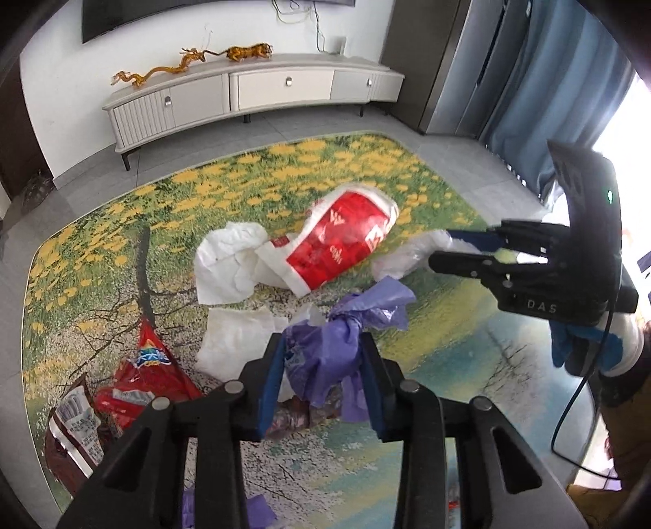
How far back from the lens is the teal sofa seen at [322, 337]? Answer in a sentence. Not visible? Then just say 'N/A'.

N/A

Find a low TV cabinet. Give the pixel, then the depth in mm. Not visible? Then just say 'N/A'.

[252, 94], 1011 mm

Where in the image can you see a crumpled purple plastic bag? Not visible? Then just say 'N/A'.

[325, 358]

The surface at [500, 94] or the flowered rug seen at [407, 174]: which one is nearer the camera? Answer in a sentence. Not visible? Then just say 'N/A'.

For the surface at [500, 94] versus the flowered rug seen at [407, 174], closer to the camera is the flowered rug seen at [407, 174].

